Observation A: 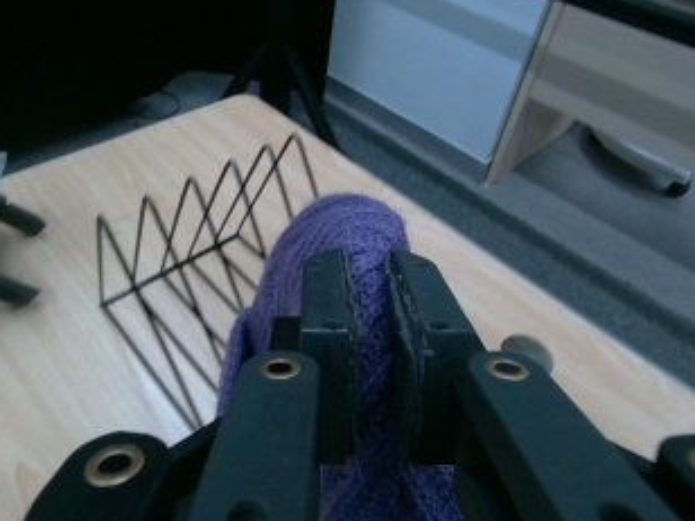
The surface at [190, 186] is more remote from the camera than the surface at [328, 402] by 0.50 m.
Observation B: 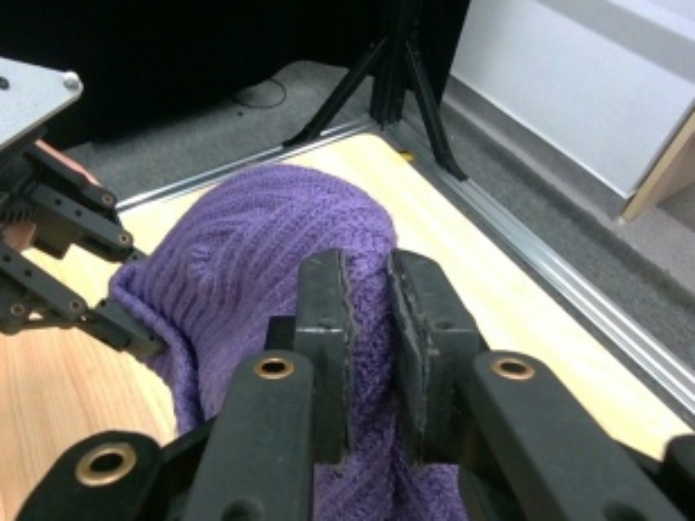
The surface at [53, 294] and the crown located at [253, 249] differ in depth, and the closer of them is the crown located at [253, 249].
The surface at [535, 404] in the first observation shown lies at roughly 0.06 m from the camera.
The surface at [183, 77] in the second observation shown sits 1.44 m from the camera.
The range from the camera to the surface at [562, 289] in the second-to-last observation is 1.33 m.
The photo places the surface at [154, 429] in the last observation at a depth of 0.37 m.
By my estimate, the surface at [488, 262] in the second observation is 0.50 m from the camera.
